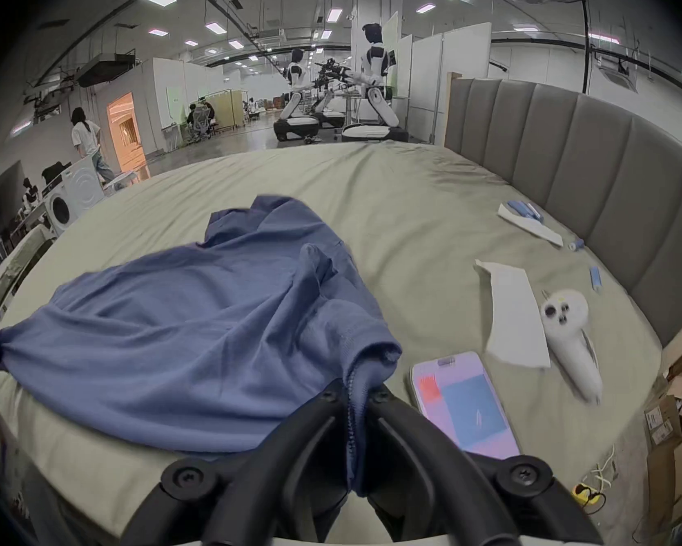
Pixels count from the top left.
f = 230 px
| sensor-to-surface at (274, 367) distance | 15.3 cm. |
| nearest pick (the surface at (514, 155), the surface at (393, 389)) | The surface at (393, 389). |
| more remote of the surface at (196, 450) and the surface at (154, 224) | The surface at (154, 224). |
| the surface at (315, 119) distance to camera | 331.8 cm. |
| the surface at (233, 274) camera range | 24.3 cm. |
